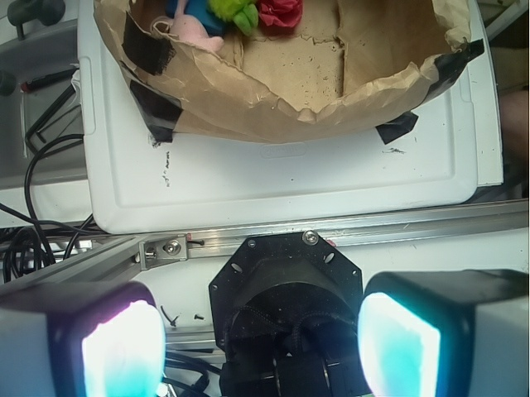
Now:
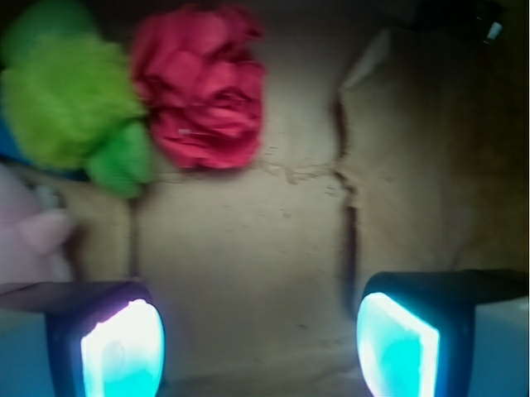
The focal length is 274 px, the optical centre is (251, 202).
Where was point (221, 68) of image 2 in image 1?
out of view
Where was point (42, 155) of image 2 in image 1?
[222, 9]
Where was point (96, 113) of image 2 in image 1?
out of view
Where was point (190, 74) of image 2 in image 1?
out of view
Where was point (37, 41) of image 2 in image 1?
out of view
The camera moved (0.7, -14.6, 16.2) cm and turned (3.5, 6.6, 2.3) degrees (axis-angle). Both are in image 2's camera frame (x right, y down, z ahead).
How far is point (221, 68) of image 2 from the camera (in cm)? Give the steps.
Same point in image 1: out of view, so can't triangulate
Depth ~ 9.1 cm
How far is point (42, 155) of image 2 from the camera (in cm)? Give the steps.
Same point in image 1: (222, 9)
Lens distortion: too large to triangulate
Depth ~ 8.5 cm
